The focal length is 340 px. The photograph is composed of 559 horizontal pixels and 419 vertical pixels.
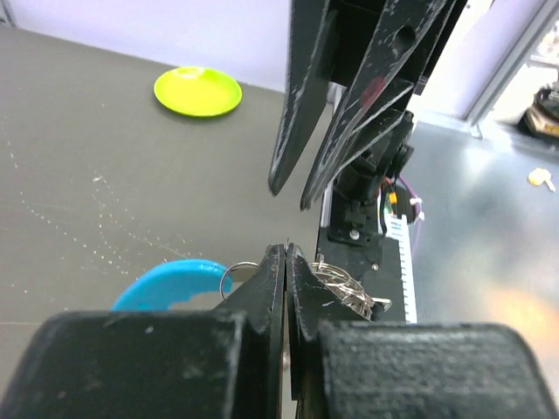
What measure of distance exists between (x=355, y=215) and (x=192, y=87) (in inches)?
15.07

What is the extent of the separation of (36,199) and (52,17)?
512mm

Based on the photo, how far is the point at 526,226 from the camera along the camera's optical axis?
547mm

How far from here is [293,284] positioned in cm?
9.8

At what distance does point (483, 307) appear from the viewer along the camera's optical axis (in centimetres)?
43.4

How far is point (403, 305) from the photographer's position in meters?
0.414

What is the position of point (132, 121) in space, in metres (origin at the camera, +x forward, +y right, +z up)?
(0.550, -0.246, 0.143)

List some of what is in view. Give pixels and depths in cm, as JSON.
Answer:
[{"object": "cyan tag", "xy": [166, 281], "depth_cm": 15.9}]

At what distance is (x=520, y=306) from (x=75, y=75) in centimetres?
79.3

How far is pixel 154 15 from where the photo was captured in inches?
26.17

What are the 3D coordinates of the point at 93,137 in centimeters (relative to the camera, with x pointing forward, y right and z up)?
(51.3, -28.8, 11.0)

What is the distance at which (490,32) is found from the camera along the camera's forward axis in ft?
1.970

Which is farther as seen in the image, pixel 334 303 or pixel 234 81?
pixel 234 81

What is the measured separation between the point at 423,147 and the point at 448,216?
16.7 centimetres

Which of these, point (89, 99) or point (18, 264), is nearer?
point (18, 264)

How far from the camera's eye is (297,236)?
0.459 meters

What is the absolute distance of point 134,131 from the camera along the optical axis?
21.11 inches

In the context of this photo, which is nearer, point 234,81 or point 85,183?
point 85,183
